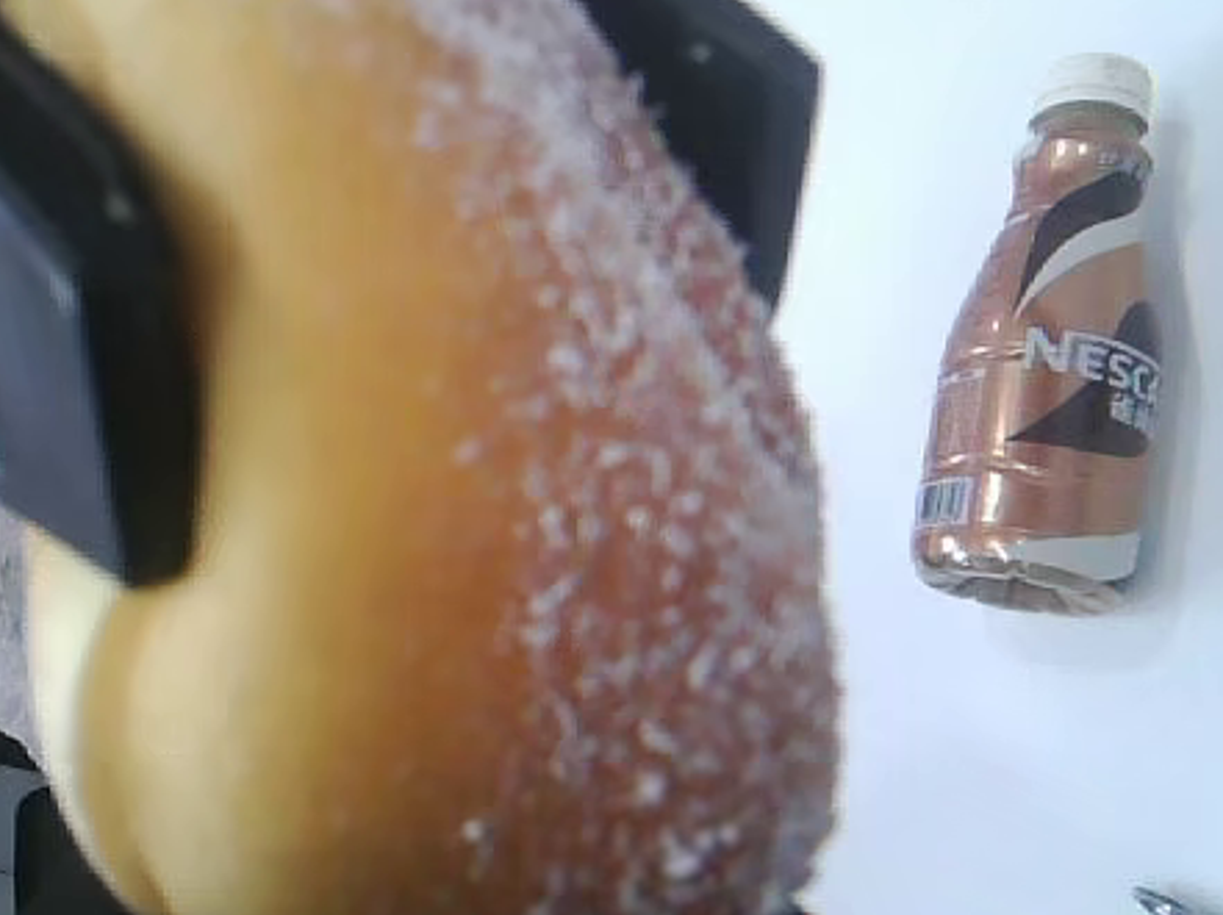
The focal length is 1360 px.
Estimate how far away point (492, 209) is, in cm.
7.1
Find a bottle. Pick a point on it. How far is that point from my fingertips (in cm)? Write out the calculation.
Where the fingertips would meet: pixel (398, 775), depth: about 12.1 cm
Bottle: pixel (1030, 506), depth: about 36.6 cm
Forward = object depth - fingertip depth = 36.6 - 12.1 = 24.5 cm
Right of the fingertips: about 16.7 cm
Down from the fingertips: about -2.1 cm
Total distance = sqrt(forward^2 + right^2 + down^2) = sqrt(24.5^2 + 16.7^2 + (-2.1)^2) = 29.7 cm
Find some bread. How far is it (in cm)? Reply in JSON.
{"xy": [456, 763], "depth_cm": 7.1}
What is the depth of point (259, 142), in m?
0.071
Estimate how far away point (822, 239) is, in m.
0.547
